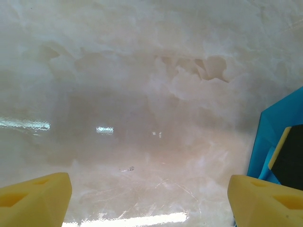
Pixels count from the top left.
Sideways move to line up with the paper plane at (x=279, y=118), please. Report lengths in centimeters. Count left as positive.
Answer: -15.1
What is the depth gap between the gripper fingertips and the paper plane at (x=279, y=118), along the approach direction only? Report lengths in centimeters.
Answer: 12.3
